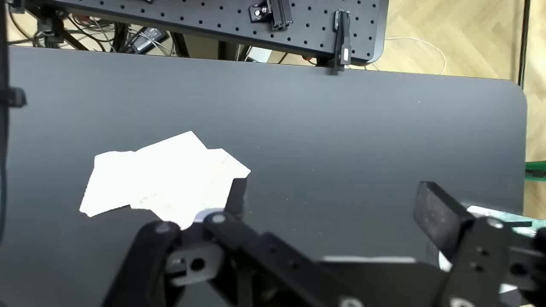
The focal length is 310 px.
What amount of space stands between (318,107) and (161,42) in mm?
779

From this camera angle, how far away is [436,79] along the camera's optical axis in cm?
61.5

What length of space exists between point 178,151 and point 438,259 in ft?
1.76

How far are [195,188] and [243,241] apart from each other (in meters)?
0.45

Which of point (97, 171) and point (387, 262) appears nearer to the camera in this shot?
point (387, 262)

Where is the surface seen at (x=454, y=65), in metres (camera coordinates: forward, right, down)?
(1.793, 1.025, -0.511)

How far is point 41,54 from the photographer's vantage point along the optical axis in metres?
0.48

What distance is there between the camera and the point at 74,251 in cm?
49.8

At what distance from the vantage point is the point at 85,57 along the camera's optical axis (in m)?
0.49

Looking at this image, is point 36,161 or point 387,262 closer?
point 387,262

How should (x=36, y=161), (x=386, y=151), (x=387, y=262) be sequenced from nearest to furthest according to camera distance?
(x=387, y=262), (x=36, y=161), (x=386, y=151)

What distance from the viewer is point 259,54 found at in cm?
121.1

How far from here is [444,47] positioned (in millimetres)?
1783

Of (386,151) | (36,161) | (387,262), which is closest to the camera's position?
(387,262)

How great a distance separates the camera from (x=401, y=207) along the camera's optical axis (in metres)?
0.60

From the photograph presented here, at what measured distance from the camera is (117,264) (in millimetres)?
510

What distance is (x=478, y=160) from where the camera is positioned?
634mm

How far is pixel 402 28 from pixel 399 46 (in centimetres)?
10.3

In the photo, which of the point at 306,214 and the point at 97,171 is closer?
the point at 97,171

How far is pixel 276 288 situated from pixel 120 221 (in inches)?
19.71

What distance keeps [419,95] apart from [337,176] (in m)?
0.23

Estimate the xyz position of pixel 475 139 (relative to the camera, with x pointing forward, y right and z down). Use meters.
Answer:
(0.632, 0.405, -0.031)

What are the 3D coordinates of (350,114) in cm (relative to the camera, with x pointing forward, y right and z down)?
(58.1, 14.0, -7.5)
